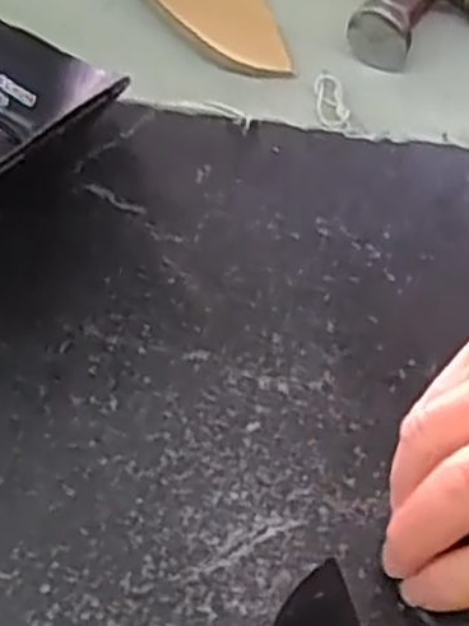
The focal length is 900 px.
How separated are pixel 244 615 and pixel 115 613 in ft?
0.13

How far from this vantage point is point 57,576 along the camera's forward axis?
274mm

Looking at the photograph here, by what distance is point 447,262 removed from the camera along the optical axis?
34.0cm

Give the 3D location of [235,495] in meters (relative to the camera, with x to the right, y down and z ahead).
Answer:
(0.000, 0.059, 0.287)

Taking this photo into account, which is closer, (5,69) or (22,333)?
(22,333)

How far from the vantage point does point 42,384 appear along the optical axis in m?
0.32

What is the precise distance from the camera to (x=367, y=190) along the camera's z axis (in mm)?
363

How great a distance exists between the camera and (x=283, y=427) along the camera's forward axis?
30.1cm

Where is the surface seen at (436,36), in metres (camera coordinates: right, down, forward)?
(0.101, -0.136, 0.462)

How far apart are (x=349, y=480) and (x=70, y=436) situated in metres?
0.09

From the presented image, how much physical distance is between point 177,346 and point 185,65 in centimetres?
19.0

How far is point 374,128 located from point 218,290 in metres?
0.14

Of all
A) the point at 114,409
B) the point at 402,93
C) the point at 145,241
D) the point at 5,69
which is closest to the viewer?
the point at 114,409

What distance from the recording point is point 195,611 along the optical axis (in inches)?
10.40

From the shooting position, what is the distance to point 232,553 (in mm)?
275

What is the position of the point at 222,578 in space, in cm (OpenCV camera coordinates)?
(-0.4, 8.1, 27.0)

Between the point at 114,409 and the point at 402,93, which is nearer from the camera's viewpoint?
the point at 114,409

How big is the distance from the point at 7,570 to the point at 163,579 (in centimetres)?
4.9

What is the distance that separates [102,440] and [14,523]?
39 millimetres

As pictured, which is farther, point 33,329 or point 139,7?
point 139,7

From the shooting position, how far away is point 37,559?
27.8 centimetres

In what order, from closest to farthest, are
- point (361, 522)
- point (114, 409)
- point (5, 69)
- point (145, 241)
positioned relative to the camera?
point (361, 522) → point (114, 409) → point (145, 241) → point (5, 69)

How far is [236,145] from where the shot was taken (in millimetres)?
379
